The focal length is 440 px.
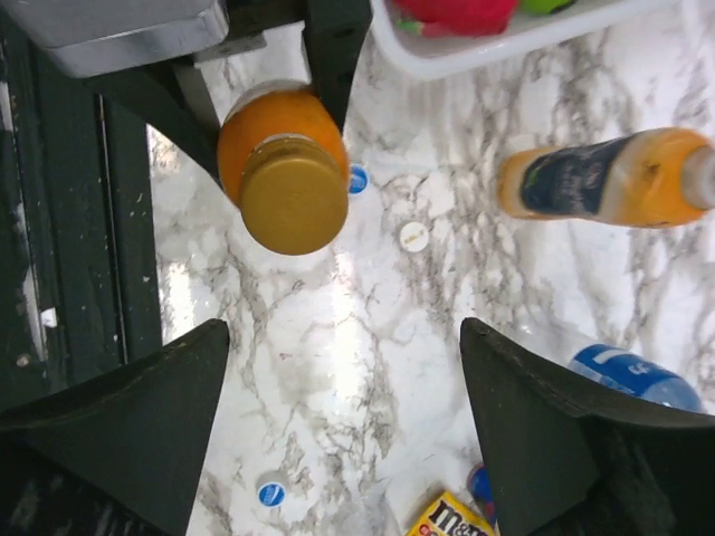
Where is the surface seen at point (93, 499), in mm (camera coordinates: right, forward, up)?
(-46, 75, -40)

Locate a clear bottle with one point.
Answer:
(631,374)

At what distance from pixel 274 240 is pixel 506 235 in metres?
0.329

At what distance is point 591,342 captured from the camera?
0.373 metres

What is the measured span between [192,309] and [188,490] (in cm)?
30.1

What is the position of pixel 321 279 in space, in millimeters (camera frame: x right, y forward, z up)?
(-37, 412, -9)

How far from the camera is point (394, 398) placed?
0.445 meters

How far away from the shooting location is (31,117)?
1.142 feet

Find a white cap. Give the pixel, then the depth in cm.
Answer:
(413, 235), 40.8 cm

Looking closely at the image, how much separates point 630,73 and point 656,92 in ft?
0.119

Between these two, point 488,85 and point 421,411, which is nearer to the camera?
point 488,85

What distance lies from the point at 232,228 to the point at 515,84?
0.975 feet

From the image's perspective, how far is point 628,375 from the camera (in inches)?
12.44

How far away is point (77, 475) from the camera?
0.071 meters

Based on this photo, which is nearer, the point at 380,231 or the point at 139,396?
the point at 139,396

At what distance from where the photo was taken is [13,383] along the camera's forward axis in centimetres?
37.5

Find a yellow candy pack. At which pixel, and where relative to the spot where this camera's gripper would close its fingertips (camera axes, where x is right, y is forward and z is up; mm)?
(453, 517), offset (104, 311, -242)

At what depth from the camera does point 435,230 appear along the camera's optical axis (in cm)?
42.4

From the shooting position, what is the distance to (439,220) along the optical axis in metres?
0.423

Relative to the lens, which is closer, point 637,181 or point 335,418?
point 637,181
